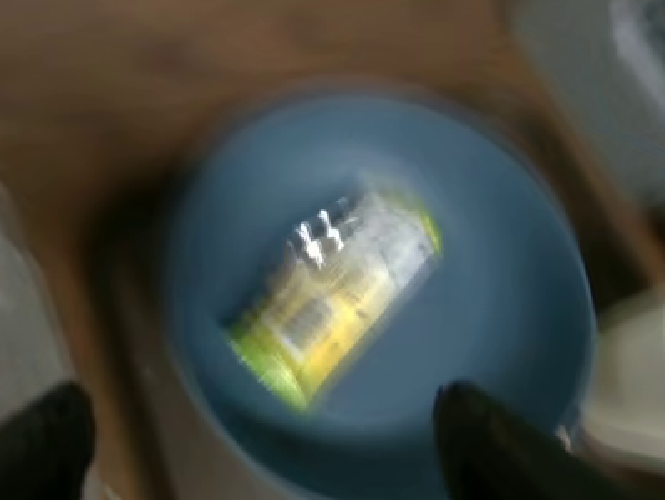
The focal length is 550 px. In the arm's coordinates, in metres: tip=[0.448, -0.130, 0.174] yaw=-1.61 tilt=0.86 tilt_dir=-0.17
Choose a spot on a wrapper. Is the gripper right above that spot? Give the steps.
Wrapper: at (333, 300)
Where the gripper would land: (209, 428)
Gap right in the image ≈ 0.057 m
Gap up in the image ≈ 0.058 m
Image right, in the arm's axes = (cos(yaw), sin(yaw)) = (cos(-1.61), sin(-1.61)) = (-0.039, -0.999)
Image up, in the arm's axes = (-sin(yaw), cos(yaw)) = (0.999, -0.039)
Move = gap right * image right + gap up * image up = 0.057 * (-0.039, -0.999) + 0.058 * (0.999, -0.039) = (0.056, -0.059) m
New position = tip + move = (0.448, -0.130) + (0.056, -0.059) = (0.504, -0.189) m
Length of the move = sqrt(0.056^2 + (-0.059)^2) = 0.081 m
Lined up (within 0.02 m)? 0.081 >= 0.02, so no
